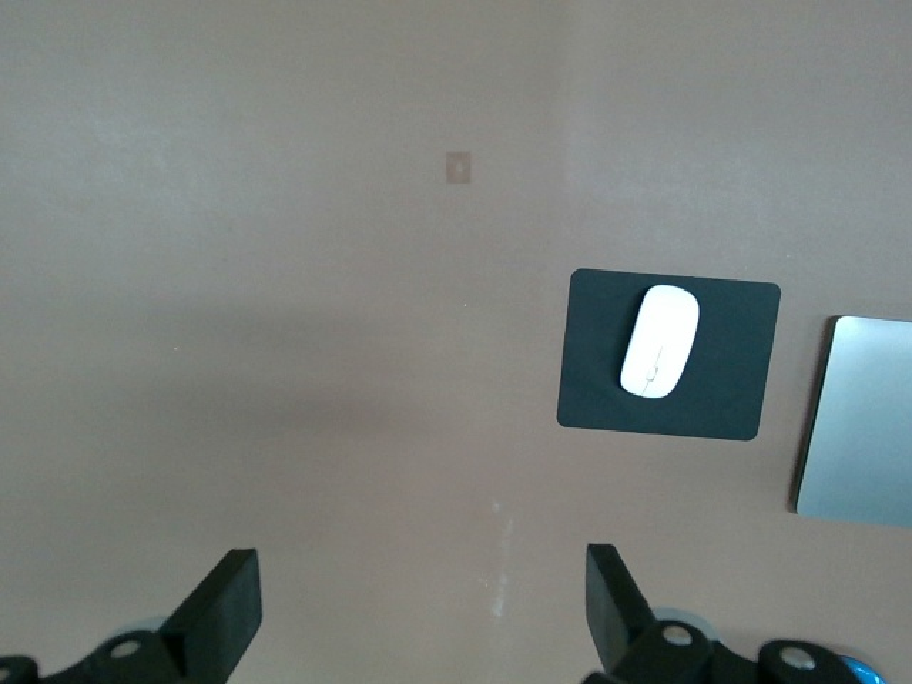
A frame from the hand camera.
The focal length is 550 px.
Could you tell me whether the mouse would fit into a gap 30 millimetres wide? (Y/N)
N.

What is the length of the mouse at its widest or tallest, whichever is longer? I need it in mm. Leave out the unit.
110

